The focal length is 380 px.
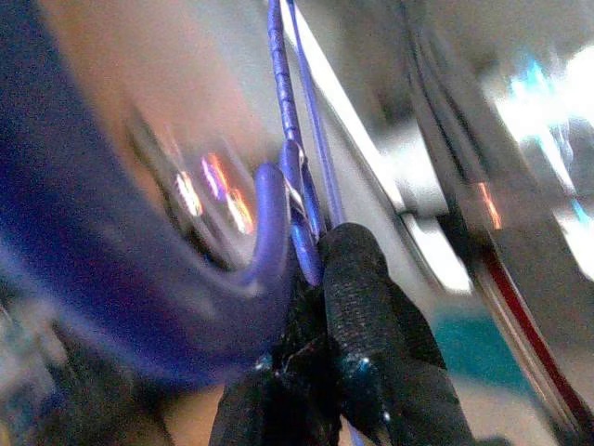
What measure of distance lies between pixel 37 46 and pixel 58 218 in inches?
1.50

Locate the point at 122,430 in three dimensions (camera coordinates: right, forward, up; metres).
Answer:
(-0.390, 0.837, -0.476)

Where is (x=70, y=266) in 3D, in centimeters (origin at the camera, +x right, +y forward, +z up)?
(-2.9, 4.8, -0.6)

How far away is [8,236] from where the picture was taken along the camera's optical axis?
1.84 inches

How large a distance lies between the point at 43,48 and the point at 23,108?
1.9cm

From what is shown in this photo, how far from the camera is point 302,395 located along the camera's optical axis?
61 mm

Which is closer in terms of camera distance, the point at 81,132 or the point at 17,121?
the point at 17,121

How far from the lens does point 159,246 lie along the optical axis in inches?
2.39

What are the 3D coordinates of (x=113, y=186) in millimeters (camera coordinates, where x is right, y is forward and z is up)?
(-33, 67, 5)

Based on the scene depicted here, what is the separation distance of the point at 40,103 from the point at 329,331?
0.205 feet

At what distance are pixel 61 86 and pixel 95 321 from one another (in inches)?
1.88

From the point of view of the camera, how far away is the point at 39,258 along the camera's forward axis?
4.6 centimetres

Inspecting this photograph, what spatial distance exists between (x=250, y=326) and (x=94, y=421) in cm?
97.1

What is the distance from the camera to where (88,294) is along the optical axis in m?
0.048

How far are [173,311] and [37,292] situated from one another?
17mm

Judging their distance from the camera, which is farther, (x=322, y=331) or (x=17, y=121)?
(x=322, y=331)

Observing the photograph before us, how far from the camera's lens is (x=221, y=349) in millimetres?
63

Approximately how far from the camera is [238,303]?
0.065 meters

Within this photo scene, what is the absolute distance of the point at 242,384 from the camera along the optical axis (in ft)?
0.209

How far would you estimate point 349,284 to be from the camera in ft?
0.210
